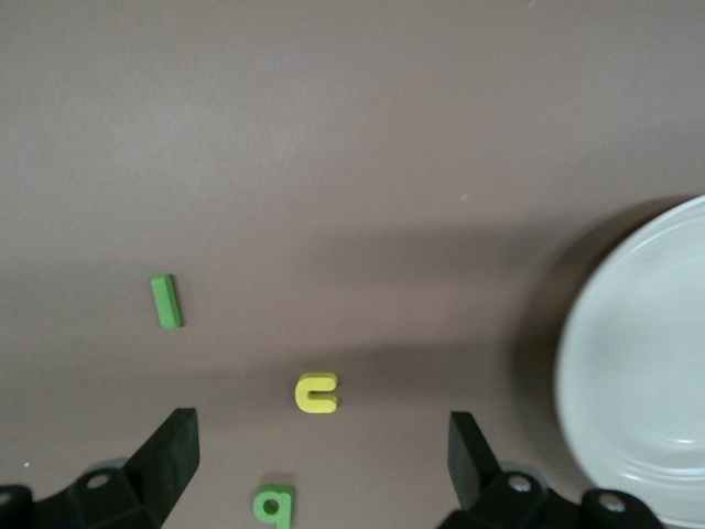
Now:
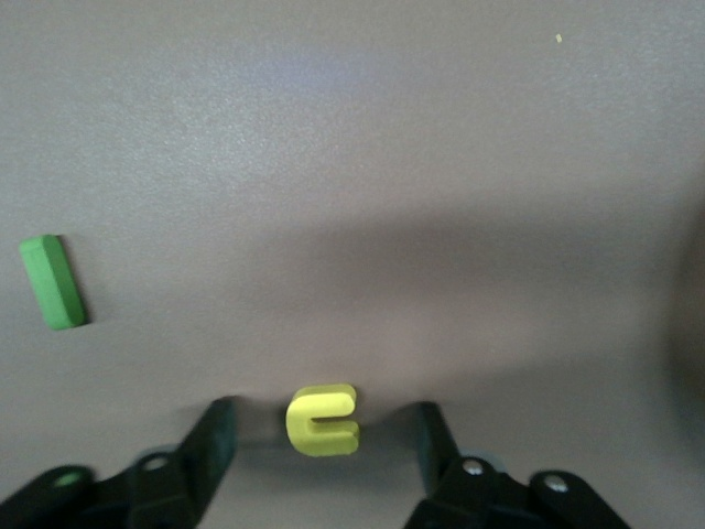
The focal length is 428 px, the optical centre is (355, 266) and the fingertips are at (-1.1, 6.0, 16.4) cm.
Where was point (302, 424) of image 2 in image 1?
[303, 394]
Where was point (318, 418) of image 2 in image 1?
[313, 391]
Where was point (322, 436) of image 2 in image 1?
[314, 402]
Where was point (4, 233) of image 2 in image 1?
[139, 269]
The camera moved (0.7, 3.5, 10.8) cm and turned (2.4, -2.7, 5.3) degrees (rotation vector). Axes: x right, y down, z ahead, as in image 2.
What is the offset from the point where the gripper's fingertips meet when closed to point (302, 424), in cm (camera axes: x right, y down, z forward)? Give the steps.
Match in image 1: (303, 394)
Lens distortion: small
With the camera's turn undone = (303, 394) rotated by (-2.4, 2.7, -5.3) degrees = (336, 417)
Disparity in x = 336 - 302 = 34 px
Pixels from centre = 336 - 355 = -19 px
Depth = (focal length * move right - pixels from centre * move ahead) / disparity = (428 * 0.7 - (-19) * 10.8) / 34 = (299.6 - (-205.2)) / 34 = 504.8 / 34 = 14.8 cm
Right of the camera = (x - centre x) * depth / focal length = (302 - 355) * 14.8 / 428 = -1.8 cm
Down from the camera = (y - centre y) * depth / focal length = (424 - 266) * 14.8 / 428 = 5.5 cm
Offset = (right, down, depth) - fingertips = (-1.8, 5.5, 14.8) - (-1.1, 6.0, 16.4) = (-0.7, -0.5, -1.6) cm
Would closing now pinch that exact spot? yes
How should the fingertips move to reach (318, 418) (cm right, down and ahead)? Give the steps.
Match in image 1: (313, 391)
Lens distortion: small
With the camera's turn undone = (313, 391) rotated by (-2.4, 2.7, -5.3) degrees = (345, 413)
Disparity in x = 345 - 318 = 27 px
Pixels from centre = 345 - 355 = -10 px
Depth = (focal length * move right - pixels from centre * move ahead) / disparity = (428 * 0.7 - (-10) * 10.8) / 27 = (299.6 - (-108)) / 27 = 407.6 / 27 = 15.1 cm
Right of the camera = (x - centre x) * depth / focal length = (318 - 355) * 15.1 / 428 = -1.3 cm
Down from the camera = (y - centre y) * depth / focal length = (418 - 266) * 15.1 / 428 = 5.4 cm
Offset = (right, down, depth) - fingertips = (-1.3, 5.4, 15.1) - (-1.1, 6.0, 16.4) = (-0.2, -0.6, -1.3) cm
Would closing now pinch that exact spot? yes
